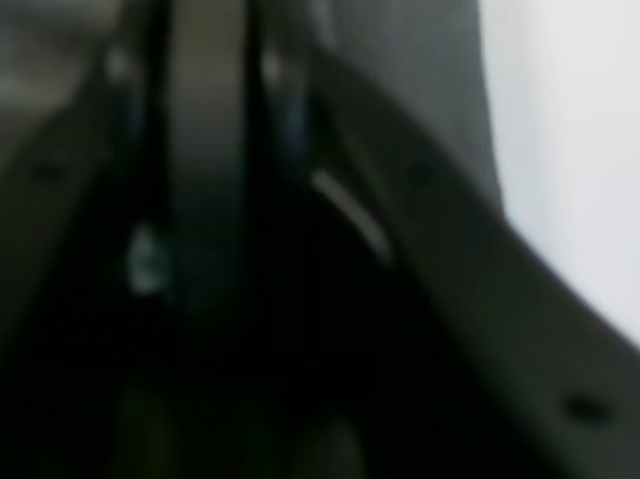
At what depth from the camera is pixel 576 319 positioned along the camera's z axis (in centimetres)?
7.1

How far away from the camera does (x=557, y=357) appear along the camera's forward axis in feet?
0.218

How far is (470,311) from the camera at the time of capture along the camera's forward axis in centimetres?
6.9

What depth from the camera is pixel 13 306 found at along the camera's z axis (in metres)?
0.067

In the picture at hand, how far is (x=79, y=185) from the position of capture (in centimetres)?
8.1

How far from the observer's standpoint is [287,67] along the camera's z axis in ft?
0.308
